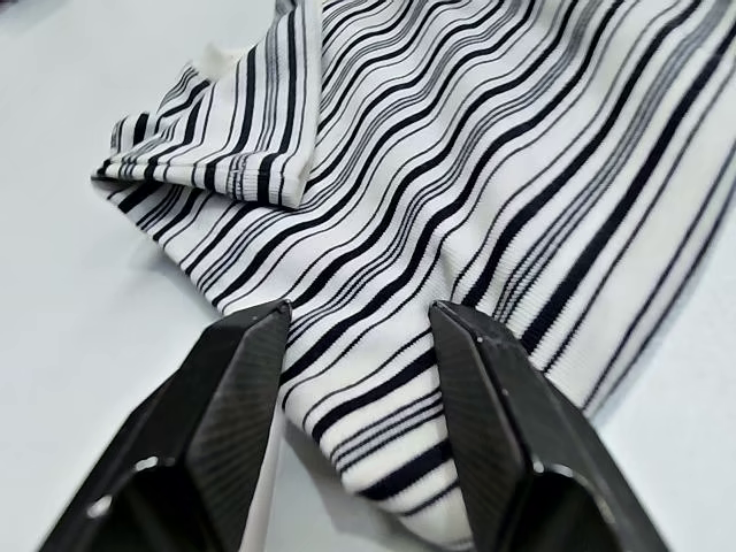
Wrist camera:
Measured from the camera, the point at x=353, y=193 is 13.4 centimeters away.
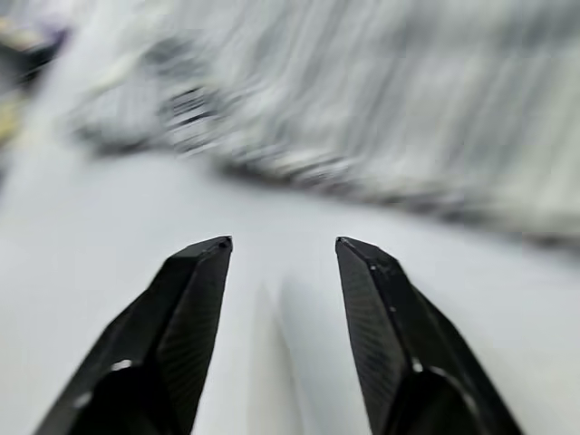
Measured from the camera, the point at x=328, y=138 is 13.4 centimeters away.
